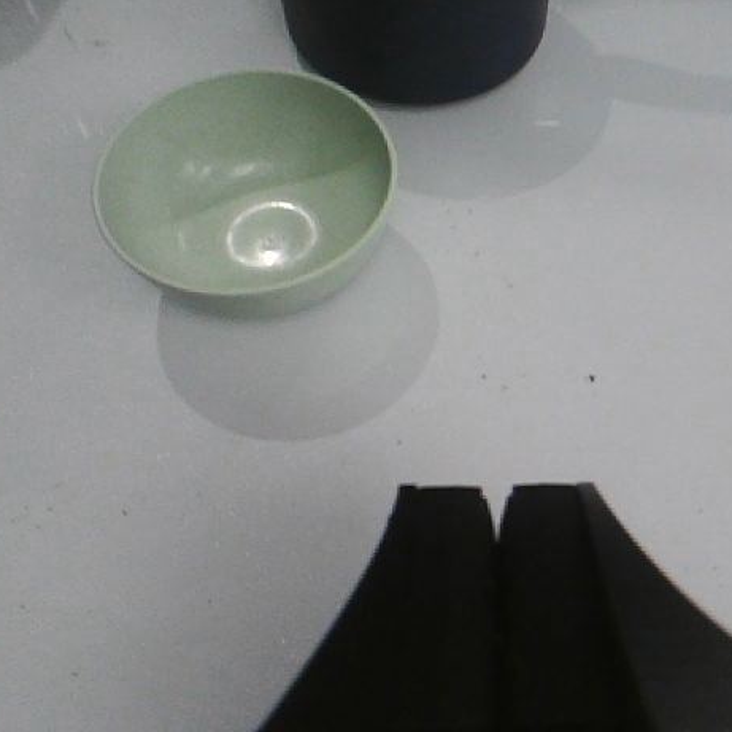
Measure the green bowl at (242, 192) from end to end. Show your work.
Actual span ≈ 13.2 cm
Edges: (94, 192), (391, 192)
Span in pixels = 391 − 94 = 297 px
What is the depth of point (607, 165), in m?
0.448
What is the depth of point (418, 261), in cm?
41.1
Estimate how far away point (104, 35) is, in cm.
48.1
